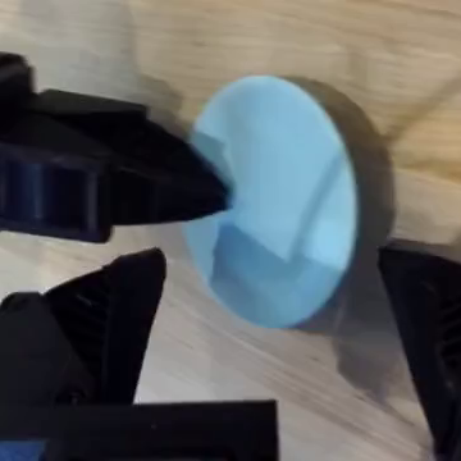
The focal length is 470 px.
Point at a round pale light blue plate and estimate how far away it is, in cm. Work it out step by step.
Pixel: (270, 247)
Opposite edges: (264, 325), (281, 80)
Size in the image = √((281 − 264)² + (325 − 80)²) = 246 px
Physical size ≈ 11.2 cm
Distance = focal length × physical size / size in the image = 470 × 11.2 / 246 = 21.4 cm
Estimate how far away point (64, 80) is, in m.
0.291
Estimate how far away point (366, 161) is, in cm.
20.9
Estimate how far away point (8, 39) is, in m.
0.310
